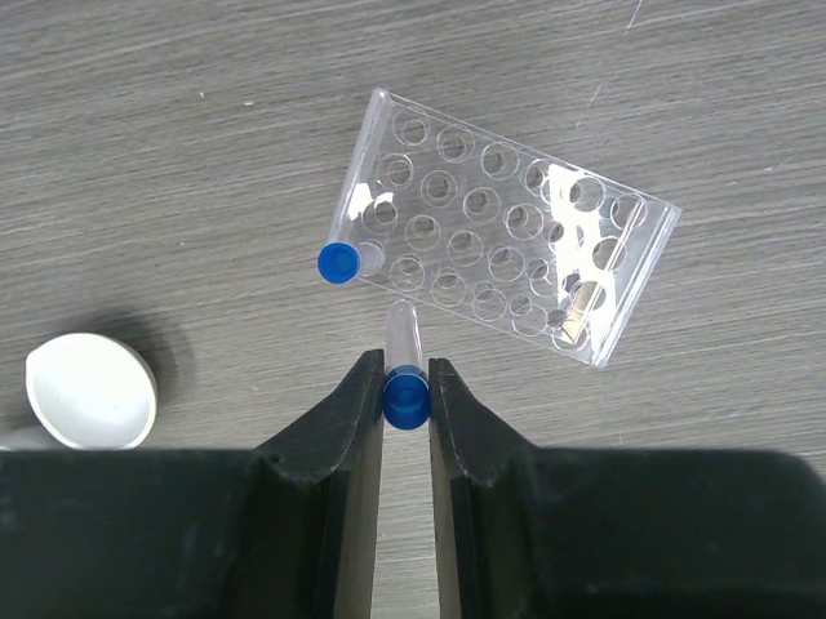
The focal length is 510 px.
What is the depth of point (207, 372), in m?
0.26
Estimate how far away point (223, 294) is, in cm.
25.2
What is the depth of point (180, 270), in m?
0.25
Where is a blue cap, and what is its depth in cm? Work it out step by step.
Position in the image: (340, 261)
Endpoints: (318, 263), (359, 263)
Span in the image = 359 - 318 = 41 px
Physical span ~ 1.3 cm
Distance from the camera = focal length * physical span / span in the image = 510 * 1.3 / 41 = 16.2 cm
